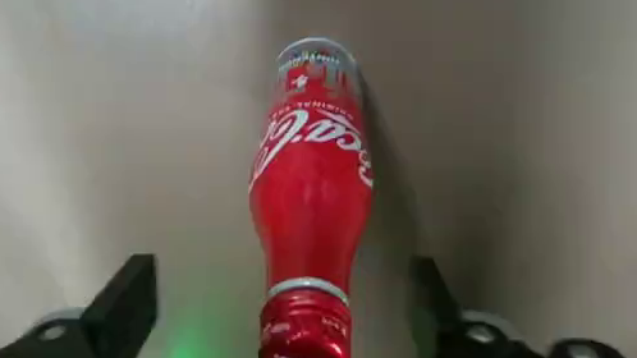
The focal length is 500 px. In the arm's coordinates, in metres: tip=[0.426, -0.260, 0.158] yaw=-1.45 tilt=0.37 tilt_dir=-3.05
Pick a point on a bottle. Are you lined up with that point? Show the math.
Bottle: at (310, 193)
Where the gripper would land: (290, 217)
Error right in the picture ≈ 0.006 m
Error up in the picture ≈ 0.002 m
Picture right, in the arm's axes = (cos(yaw), sin(yaw)) = (cos(-1.45), sin(-1.45)) = (0.121, -0.993)
Picture up, in the arm's axes = (-sin(yaw), cos(yaw)) = (0.993, 0.121)
Move = error right · picture right + error up · picture up = 0.006 · (0.121, -0.993) + 0.002 · (0.993, 0.121) = (0.003, -0.006) m
New position = tip + move = (0.426, -0.260) + (0.003, -0.006) = (0.429, -0.266) m
Distance to move = √(0.003² + (-0.006)²) = 0.007 m
Lined up (within 0.02 m)? 0.007 < 0.02, so yes
